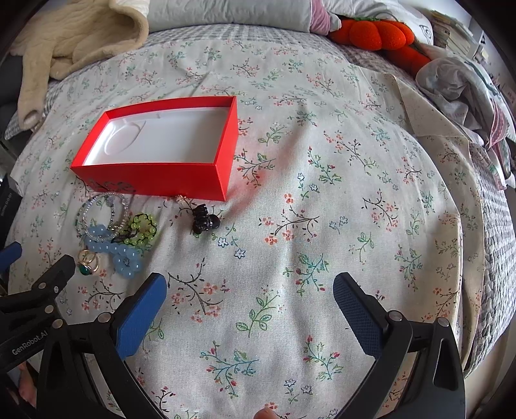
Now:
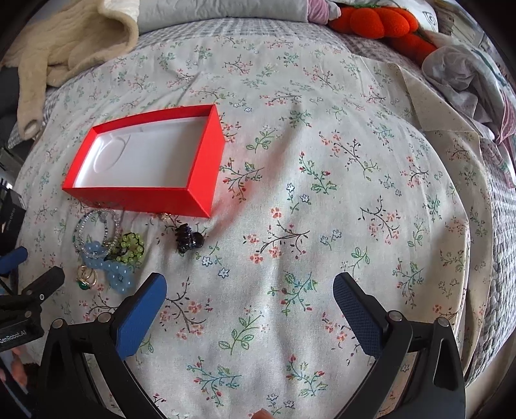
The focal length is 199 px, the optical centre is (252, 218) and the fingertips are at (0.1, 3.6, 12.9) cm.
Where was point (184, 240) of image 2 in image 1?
[202, 219]
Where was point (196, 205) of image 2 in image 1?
[217, 185]
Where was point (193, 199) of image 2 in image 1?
[217, 177]
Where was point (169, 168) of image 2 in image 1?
[190, 150]
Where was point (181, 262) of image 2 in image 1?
[195, 243]
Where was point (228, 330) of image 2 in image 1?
[246, 311]
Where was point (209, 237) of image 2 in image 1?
[225, 219]
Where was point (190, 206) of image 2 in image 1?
[207, 188]
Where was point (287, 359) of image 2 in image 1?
[304, 340]
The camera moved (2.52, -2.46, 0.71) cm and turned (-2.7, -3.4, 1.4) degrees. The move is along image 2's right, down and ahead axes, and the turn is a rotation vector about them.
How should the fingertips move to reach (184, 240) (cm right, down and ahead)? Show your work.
In image 1: (202, 219)
Lens distortion: too large to triangulate
Depth ≈ 16.0 cm
Right of the camera ≈ -5.7 cm
Down from the camera ≈ 1.9 cm
Offset = (right, down, depth) - fingertips = (-5.7, 1.9, 16.0) - (0.1, 3.6, 12.9) = (-5.8, -1.7, 3.1) cm
Between the fingers? no
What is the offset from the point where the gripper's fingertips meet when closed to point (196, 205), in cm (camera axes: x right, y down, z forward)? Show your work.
In image 1: (217, 185)
Lens distortion: small
Corrected for the turn = (217, 185) rotated by (2.7, 3.4, -1.4) degrees = (228, 176)
Parallax in x = 228 - 196 = 32 px
Pixels from centre = 228 - 252 = -24 px
Depth = (focal length · move right - pixels from centre · move ahead) / parallax = (199 · 2.52 - (-24) · 0.71) / 32 = (501.48 - (-17.04)) / 32 = 518.52 / 32 = 16.2 cm
Right of the camera = (x - centre x) · depth / focal length = (196 - 252) · 16.2 / 199 = -4.6 cm
Down from the camera = (y - centre y) · depth / focal length = (205 - 218) · 16.2 / 199 = -1.1 cm
Offset = (right, down, depth) - fingertips = (-4.6, -1.1, 16.2) - (0.1, 3.6, 12.9) = (-4.7, -4.7, 3.3) cm
Between the fingers? no
